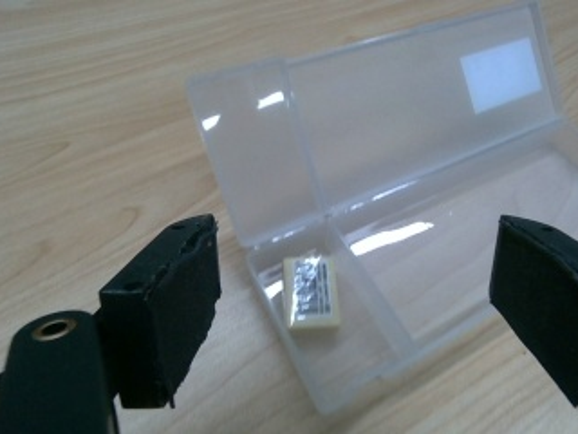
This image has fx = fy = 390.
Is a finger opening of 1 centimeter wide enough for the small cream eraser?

No

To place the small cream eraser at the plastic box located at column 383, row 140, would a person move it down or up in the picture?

up

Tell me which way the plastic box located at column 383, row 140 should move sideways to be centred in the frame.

left

